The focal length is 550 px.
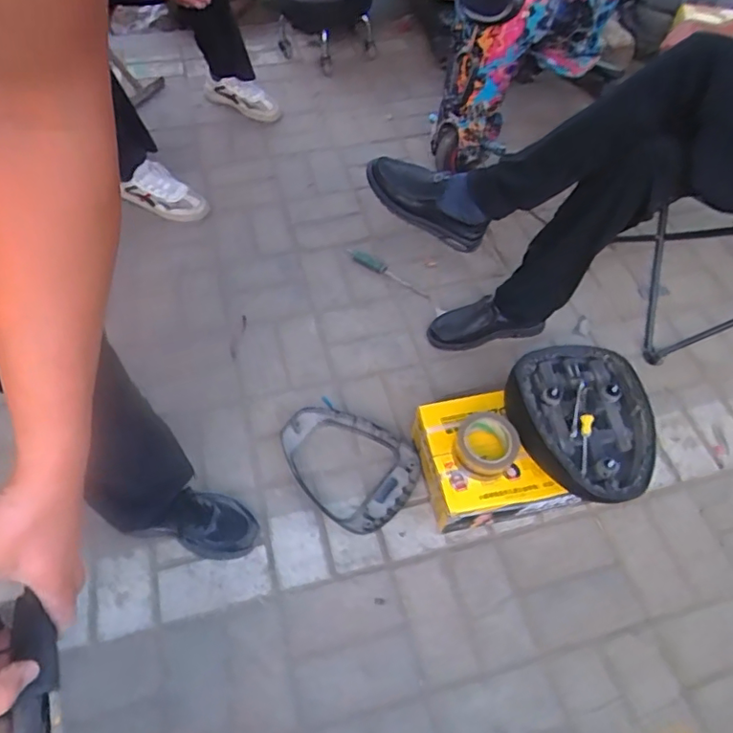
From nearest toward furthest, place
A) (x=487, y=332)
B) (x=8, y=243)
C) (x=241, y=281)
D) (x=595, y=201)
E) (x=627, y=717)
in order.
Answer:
(x=8, y=243), (x=627, y=717), (x=595, y=201), (x=487, y=332), (x=241, y=281)

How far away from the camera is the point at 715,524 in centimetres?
100.0

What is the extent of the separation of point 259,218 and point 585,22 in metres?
1.12

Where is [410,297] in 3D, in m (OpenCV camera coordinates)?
(0.102, -0.163, 1.295)

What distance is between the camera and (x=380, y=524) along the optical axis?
38.01 inches

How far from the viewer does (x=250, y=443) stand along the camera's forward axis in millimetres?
1062

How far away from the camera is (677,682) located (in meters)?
0.87

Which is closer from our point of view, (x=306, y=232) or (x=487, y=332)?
(x=487, y=332)

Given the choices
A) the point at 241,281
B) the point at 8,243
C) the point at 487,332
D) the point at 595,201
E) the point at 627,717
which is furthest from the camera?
the point at 241,281

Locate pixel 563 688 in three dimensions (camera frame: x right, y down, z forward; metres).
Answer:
(0.299, 0.490, 0.838)

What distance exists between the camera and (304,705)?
2.725 feet

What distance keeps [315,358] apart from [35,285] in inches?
33.69

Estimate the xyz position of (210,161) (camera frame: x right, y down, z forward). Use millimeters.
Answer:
(-433, -568, 1523)

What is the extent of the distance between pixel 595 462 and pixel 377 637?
1.456ft

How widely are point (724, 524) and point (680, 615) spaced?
0.650 ft

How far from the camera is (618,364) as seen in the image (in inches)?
37.19

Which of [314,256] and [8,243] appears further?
[314,256]

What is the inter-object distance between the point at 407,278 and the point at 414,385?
31.6 centimetres

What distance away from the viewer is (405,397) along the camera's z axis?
1.12 m

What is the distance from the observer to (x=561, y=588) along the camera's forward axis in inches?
38.18

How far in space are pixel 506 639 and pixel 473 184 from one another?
781 mm

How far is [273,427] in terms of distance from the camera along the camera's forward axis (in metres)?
1.08
